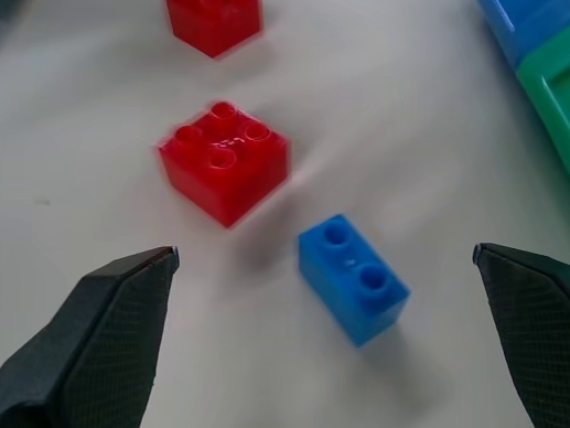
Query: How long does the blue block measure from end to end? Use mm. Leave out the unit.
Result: 36
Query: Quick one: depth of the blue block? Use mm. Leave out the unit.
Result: 117
